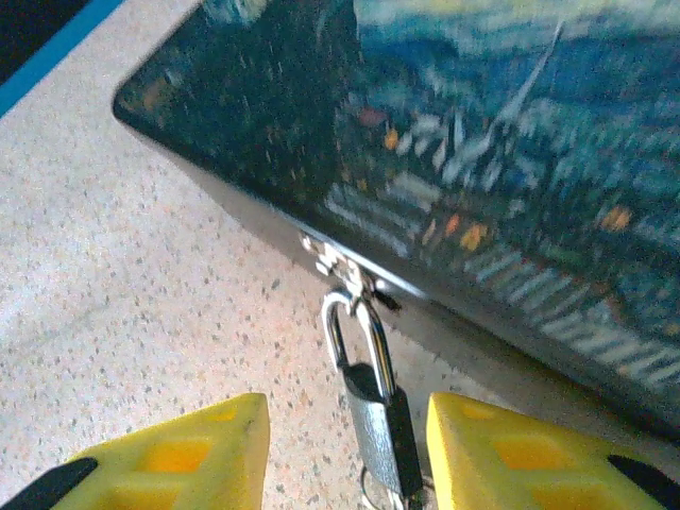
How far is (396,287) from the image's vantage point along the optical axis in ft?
0.27

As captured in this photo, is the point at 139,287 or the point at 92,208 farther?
the point at 92,208

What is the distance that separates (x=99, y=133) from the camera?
1.053 feet

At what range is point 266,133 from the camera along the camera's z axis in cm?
11.2

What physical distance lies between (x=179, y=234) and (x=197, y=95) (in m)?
0.12

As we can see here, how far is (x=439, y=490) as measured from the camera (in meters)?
0.08

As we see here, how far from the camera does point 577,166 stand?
76 mm

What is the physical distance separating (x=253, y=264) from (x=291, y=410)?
75 mm

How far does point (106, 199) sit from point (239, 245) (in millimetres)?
127

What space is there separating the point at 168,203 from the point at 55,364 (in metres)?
0.11

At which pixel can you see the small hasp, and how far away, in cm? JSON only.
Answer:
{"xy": [332, 260], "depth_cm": 9.8}

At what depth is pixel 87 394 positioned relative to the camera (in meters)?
0.21

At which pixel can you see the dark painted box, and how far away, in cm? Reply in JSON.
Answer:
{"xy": [478, 128], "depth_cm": 8.7}

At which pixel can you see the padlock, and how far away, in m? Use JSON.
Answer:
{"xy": [381, 426], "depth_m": 0.110}

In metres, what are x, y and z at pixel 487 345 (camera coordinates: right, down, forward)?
(0.029, 0.017, 0.083)

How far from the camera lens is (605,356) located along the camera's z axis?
6.1cm

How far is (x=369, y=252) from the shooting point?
85mm

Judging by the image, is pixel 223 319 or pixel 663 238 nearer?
pixel 663 238

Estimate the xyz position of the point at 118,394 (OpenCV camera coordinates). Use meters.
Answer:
(-0.108, 0.066, 0.200)

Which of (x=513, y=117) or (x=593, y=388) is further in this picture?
(x=513, y=117)
